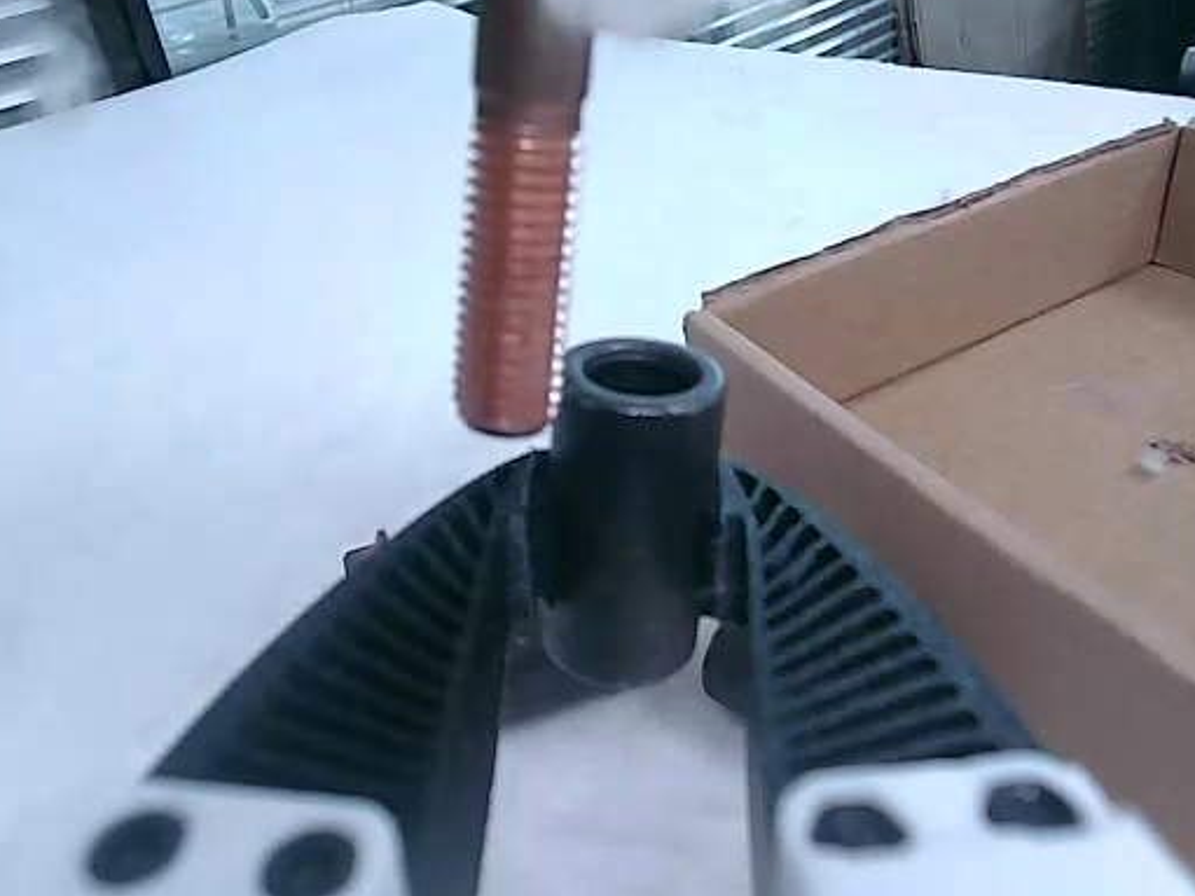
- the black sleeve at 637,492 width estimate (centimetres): 2.2
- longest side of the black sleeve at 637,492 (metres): 0.041
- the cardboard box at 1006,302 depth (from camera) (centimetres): 27.0
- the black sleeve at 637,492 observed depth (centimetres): 11.4
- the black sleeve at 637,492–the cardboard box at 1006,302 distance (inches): 7.1
